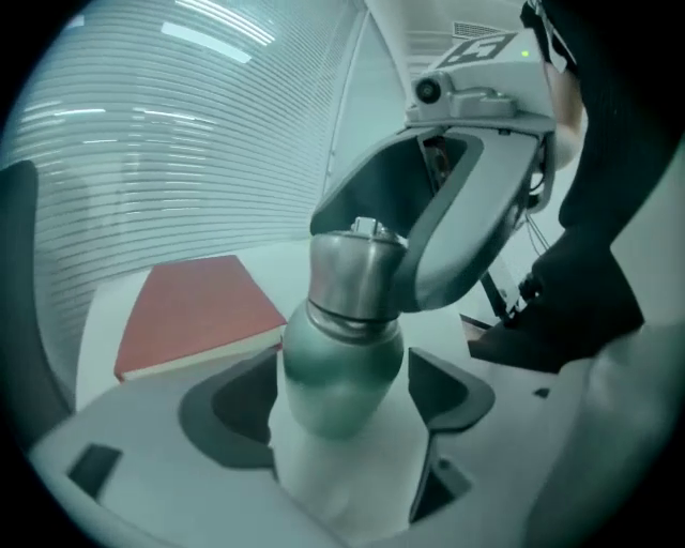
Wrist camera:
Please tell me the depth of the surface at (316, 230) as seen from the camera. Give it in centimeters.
Estimated at 9.7 cm.
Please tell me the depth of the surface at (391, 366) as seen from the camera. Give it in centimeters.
Estimated at 6.1 cm.
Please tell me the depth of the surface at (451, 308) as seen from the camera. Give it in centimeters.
Estimated at 32.1 cm.
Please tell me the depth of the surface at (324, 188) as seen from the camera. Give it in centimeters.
Estimated at 68.8 cm.
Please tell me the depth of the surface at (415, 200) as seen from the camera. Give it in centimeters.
Estimated at 11.4 cm.
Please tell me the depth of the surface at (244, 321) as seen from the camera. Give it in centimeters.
Estimated at 14.7 cm.
